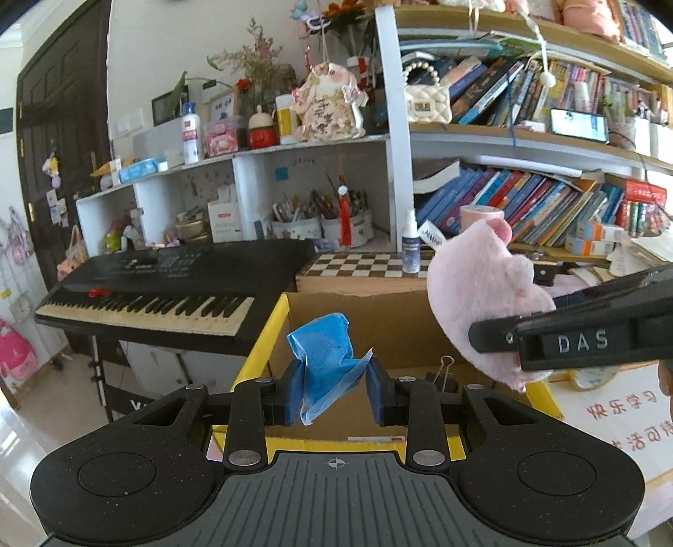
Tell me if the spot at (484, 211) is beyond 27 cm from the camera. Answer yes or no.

Yes.

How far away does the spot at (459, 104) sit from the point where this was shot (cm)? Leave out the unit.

58.6

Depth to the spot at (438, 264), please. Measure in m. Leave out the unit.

0.189

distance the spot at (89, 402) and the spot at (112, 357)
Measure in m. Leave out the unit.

0.341

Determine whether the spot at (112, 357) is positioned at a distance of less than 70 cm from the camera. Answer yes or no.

No.

